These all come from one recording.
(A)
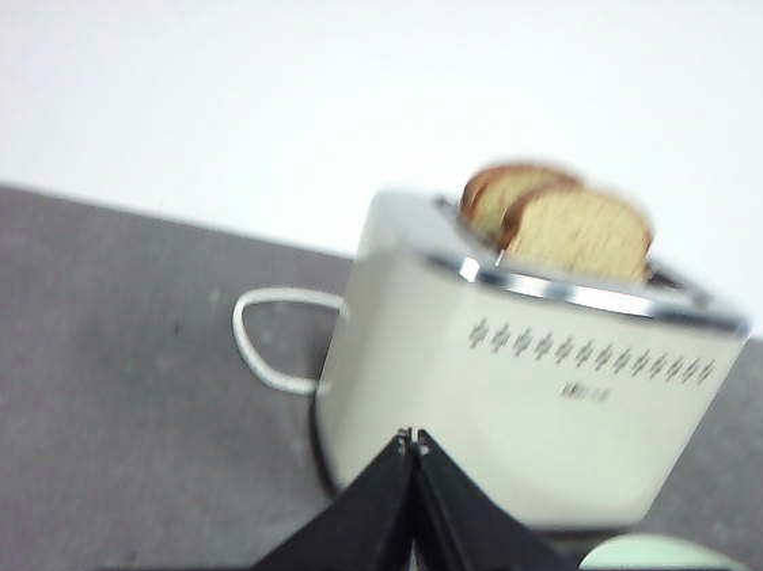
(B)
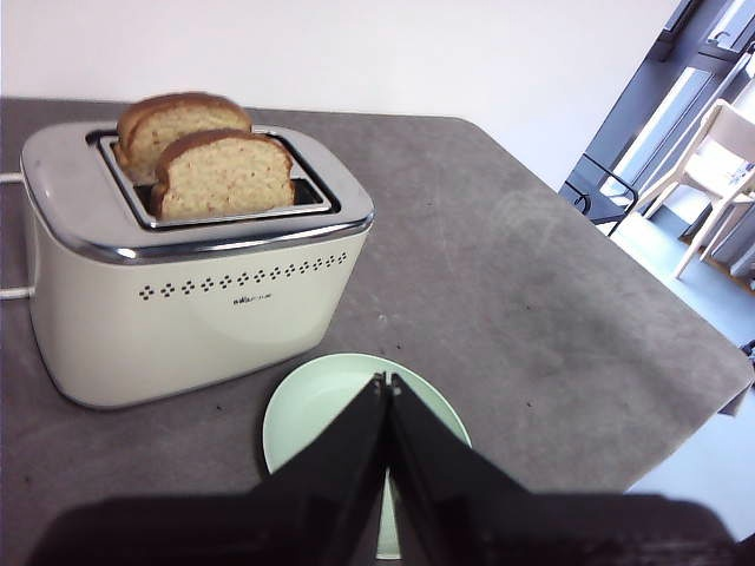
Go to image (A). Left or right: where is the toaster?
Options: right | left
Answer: right
